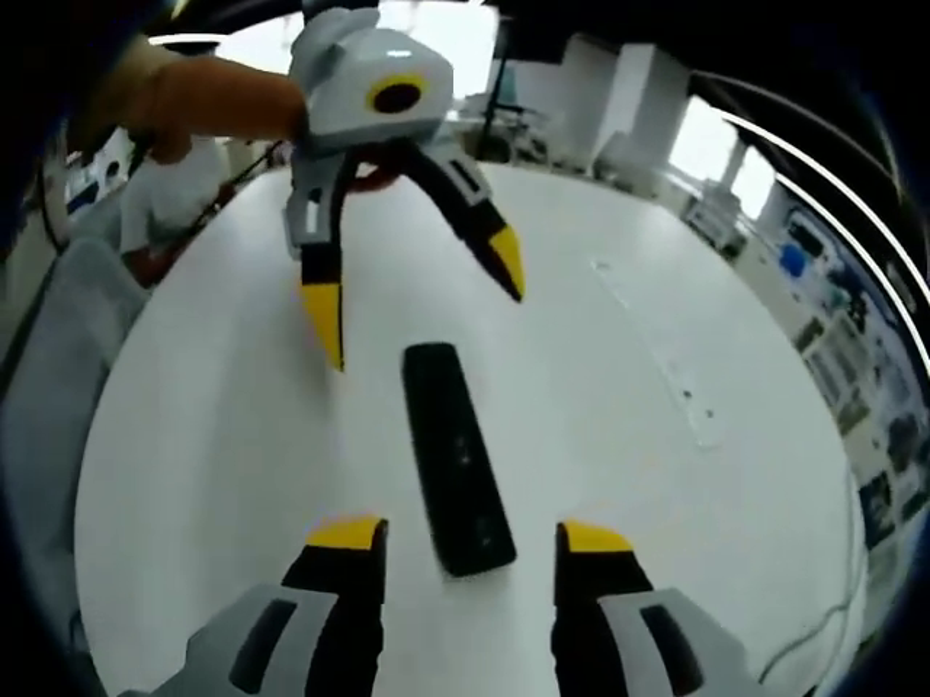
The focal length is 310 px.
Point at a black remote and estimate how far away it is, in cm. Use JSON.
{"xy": [472, 540], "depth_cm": 14.0}
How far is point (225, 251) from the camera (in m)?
0.284
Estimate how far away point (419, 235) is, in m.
0.335
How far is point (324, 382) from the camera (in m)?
0.198
